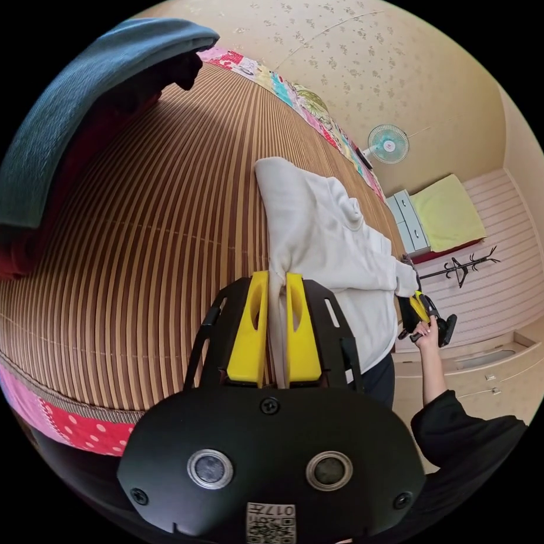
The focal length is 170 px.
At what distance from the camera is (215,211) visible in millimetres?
167

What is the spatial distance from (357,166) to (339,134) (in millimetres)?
418

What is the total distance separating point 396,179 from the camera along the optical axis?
67.07 inches

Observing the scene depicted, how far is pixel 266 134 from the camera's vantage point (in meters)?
0.288

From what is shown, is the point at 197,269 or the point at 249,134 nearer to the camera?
the point at 197,269

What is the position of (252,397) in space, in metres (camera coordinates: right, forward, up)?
(-0.007, 0.048, -0.044)

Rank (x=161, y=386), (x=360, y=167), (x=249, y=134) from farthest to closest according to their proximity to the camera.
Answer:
1. (x=360, y=167)
2. (x=249, y=134)
3. (x=161, y=386)

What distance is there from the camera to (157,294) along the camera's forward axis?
11.2 centimetres

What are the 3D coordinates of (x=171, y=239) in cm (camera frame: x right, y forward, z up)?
(-8.9, 13.0, 2.9)

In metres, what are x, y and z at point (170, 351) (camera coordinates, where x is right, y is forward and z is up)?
(-0.079, 0.105, -0.060)

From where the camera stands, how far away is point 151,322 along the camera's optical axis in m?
0.103

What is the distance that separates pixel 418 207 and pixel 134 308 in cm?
292.1

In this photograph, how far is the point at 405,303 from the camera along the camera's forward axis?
0.610 m

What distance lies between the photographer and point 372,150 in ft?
3.794

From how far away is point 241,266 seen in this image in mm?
170

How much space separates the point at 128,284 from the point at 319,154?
24.63 inches

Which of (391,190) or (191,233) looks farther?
(391,190)

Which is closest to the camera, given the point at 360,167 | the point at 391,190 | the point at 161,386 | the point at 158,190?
the point at 161,386

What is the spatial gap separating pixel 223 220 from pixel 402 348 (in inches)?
126.57

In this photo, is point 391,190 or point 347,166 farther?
point 391,190

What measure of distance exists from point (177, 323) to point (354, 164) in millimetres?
1197

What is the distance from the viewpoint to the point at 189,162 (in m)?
0.160

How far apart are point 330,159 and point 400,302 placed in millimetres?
700
